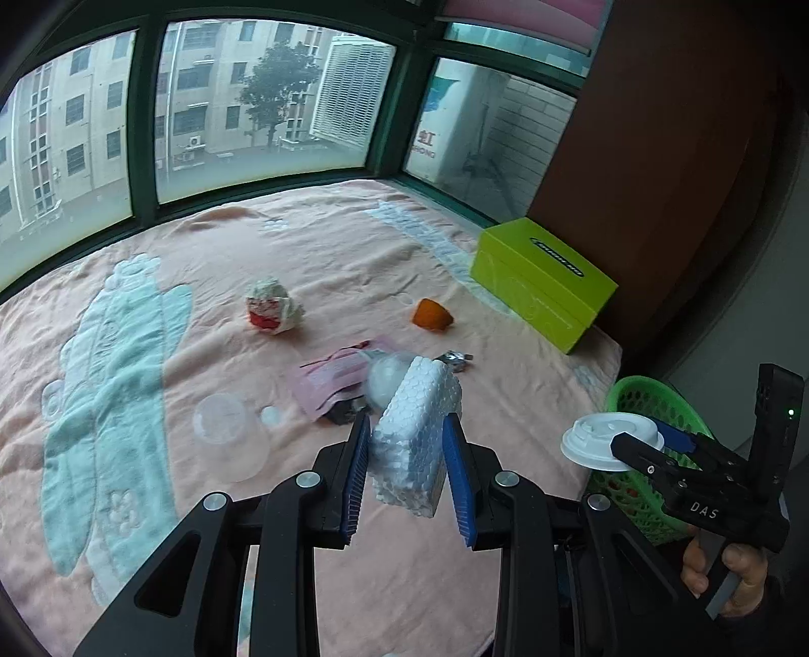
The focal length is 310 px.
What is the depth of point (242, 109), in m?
0.421
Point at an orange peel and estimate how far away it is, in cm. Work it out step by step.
Pixel: (430, 314)
Edge pixels: (414, 308), (450, 325)
Apparent span = sqrt((450 - 414)^2 + (325 - 308)^2) = 40 px
Actual span ≈ 4.9 cm
Depth = focal length * actual span / apparent span = 310 * 4.9 / 40 = 38.0 cm
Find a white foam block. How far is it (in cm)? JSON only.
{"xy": [415, 430], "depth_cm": 11.8}
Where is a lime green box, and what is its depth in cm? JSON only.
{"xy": [541, 282], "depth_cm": 40.0}
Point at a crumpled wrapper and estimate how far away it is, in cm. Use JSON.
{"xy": [273, 306], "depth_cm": 28.6}
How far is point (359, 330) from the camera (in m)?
0.350
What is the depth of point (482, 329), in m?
0.405
